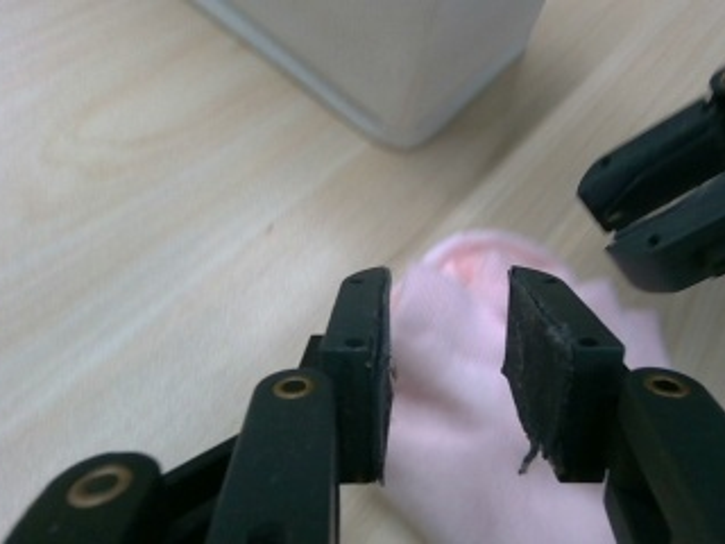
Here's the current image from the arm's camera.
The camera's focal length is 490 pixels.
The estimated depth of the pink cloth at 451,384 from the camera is 14 cm.
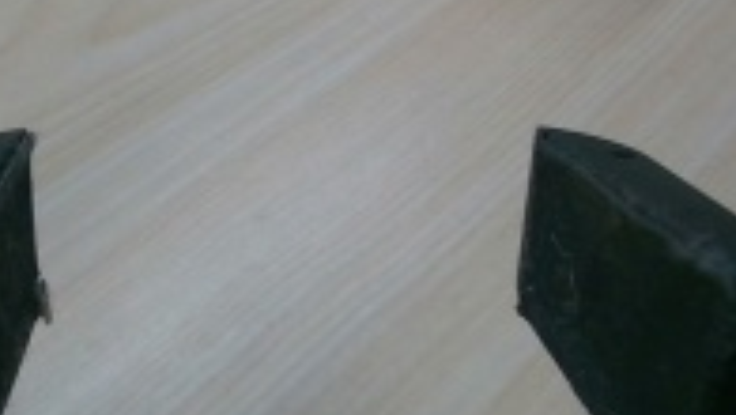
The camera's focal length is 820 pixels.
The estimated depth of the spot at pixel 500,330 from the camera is 19 cm.
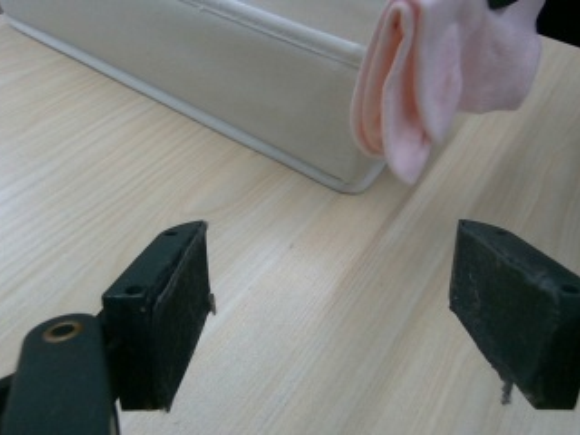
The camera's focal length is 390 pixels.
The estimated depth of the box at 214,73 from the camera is 27 cm.
